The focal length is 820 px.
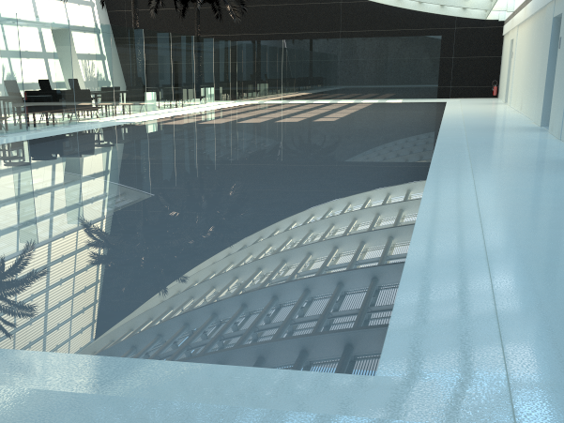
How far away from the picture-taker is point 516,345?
3.94 metres

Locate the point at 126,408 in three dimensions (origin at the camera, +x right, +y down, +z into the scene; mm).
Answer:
(-611, 763, 3116)

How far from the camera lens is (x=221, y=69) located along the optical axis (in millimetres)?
37856

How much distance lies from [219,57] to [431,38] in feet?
30.7

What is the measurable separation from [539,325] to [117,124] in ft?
67.0

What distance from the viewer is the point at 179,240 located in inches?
267

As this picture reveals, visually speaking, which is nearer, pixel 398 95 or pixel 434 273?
pixel 434 273

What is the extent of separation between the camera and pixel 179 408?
3.12m

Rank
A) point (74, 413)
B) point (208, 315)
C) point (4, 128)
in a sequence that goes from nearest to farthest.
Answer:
point (74, 413) < point (208, 315) < point (4, 128)

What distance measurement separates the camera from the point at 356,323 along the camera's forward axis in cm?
446

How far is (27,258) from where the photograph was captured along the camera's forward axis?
6104 millimetres

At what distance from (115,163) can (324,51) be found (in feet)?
91.0

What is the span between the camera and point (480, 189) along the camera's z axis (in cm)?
936

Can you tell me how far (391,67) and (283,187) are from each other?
3008 centimetres

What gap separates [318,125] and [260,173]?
35.2ft

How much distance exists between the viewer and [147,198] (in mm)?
9207

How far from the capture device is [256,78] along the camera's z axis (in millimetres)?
40367

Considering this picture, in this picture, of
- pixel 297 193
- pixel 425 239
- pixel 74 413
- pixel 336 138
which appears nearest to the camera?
pixel 74 413

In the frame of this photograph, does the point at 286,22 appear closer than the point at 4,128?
No

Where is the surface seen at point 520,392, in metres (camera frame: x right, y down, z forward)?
(0.97, 0.73, 3.33)

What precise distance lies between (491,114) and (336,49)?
15499 millimetres

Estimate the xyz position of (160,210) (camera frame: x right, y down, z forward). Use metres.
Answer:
(-1.22, -0.01, 8.35)

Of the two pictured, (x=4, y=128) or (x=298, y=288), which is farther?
(x=4, y=128)
